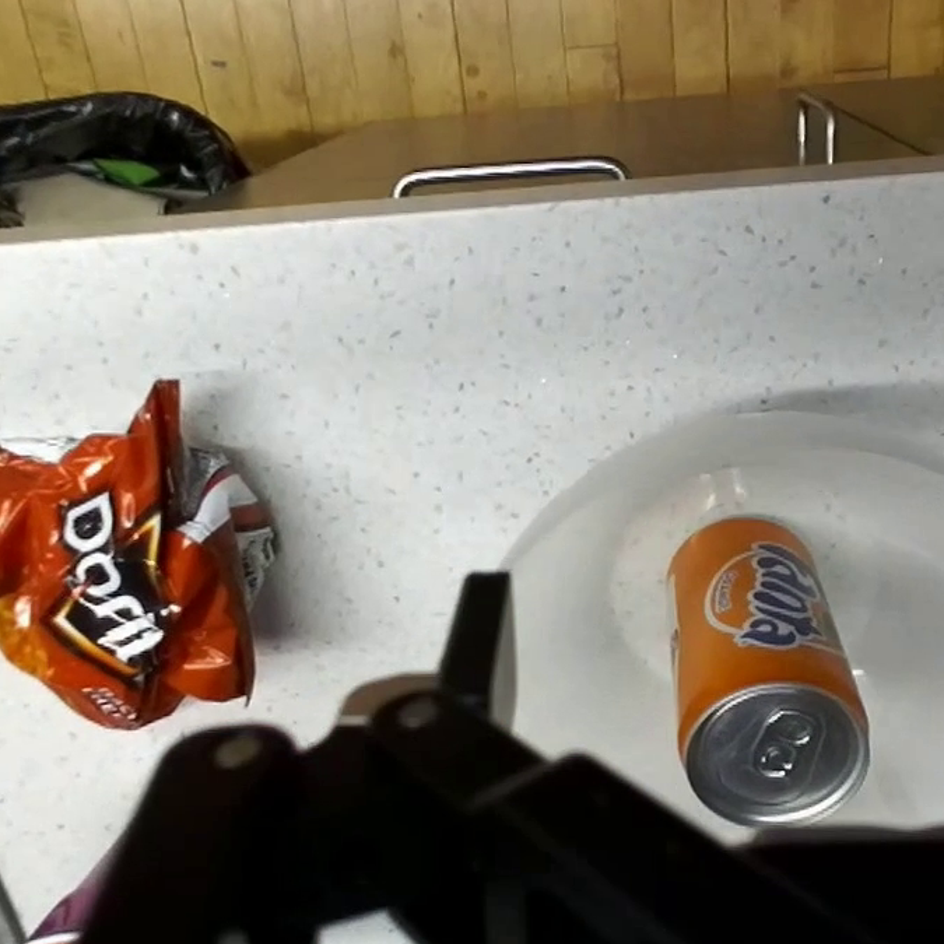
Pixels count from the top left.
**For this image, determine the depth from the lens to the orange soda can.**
Around 294 mm.

